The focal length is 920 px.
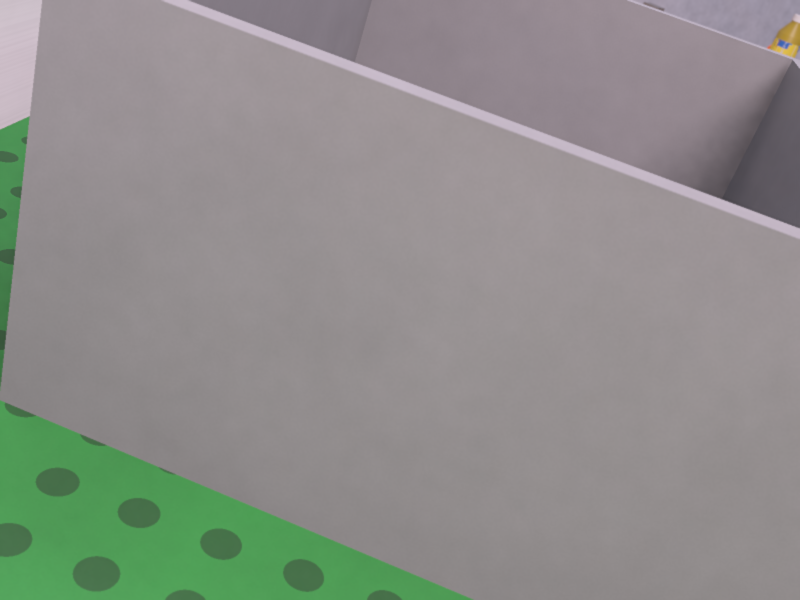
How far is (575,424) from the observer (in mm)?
298

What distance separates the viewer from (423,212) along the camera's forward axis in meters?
0.28

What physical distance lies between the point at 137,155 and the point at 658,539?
0.21m

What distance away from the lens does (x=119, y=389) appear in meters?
0.34

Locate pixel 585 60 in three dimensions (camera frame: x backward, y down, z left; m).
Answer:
(-0.627, -0.164, -0.127)

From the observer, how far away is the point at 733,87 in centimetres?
61.1

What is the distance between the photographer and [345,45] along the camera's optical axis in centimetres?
62.2

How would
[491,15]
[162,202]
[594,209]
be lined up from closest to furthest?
[594,209]
[162,202]
[491,15]

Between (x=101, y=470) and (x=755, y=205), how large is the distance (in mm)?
400

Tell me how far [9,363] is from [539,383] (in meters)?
0.20

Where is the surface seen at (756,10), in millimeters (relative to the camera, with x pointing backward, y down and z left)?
(-4287, -1356, -1670)

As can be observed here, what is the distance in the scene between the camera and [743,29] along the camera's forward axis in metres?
4.32

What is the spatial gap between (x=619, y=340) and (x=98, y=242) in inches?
6.97

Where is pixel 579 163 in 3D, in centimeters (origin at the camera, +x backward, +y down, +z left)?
(-26.3, -3.9, -5.2)

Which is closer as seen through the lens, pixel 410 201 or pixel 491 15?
pixel 410 201

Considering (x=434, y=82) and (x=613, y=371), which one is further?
(x=434, y=82)

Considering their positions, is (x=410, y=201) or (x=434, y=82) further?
(x=434, y=82)

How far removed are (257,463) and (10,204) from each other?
9.45 inches

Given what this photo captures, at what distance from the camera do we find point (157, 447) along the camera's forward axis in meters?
0.35

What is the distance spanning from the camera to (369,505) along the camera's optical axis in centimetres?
33.3

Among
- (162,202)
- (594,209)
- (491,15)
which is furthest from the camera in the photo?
(491,15)

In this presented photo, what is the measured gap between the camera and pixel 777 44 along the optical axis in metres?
2.12

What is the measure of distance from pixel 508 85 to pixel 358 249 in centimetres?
39.1
